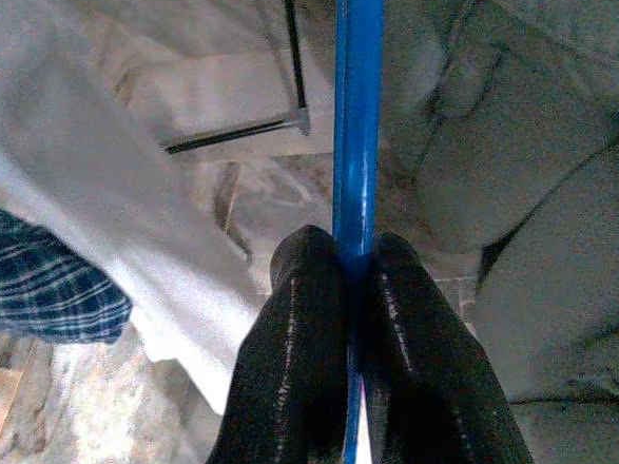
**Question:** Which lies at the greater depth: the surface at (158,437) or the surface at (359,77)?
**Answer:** the surface at (158,437)

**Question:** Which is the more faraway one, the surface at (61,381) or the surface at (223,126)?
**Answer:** the surface at (223,126)

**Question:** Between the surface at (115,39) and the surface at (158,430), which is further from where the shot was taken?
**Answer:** the surface at (115,39)

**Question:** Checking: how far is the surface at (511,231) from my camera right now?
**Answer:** 554 mm

